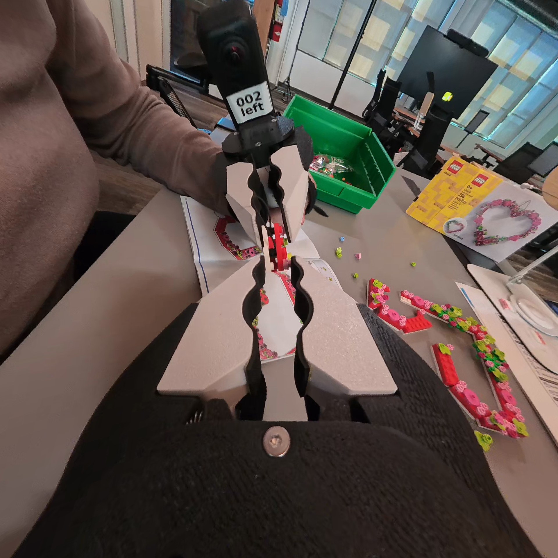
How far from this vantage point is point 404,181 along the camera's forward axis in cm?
75.2

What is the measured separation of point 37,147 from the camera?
0.569 ft

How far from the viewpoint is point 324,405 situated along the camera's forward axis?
0.238 ft

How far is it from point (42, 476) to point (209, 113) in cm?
358.9

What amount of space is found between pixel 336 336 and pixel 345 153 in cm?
68.5

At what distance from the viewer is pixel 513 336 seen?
36.3 centimetres

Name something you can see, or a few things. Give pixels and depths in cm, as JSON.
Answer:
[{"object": "open instruction booklet", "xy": [211, 241], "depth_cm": 28.4}, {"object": "green bin", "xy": [347, 193], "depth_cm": 42.5}, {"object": "yellow lego box", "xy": [452, 193], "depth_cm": 50.0}, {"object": "assembly", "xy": [278, 249], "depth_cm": 14.8}]

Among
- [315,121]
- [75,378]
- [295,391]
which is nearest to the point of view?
[75,378]

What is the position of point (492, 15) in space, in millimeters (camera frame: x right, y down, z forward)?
(4103, -5056, 4493)

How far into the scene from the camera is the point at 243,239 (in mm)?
304

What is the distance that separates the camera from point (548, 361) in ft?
1.126

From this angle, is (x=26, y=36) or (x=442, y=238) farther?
(x=442, y=238)

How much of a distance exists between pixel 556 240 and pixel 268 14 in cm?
492.4

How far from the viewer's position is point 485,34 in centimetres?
466.9

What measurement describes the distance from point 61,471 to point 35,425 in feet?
0.103

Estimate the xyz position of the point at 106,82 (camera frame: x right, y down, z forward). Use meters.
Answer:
(-0.190, -0.217, 0.258)

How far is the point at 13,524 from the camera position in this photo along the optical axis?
0.372 ft

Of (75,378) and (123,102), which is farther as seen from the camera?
(123,102)
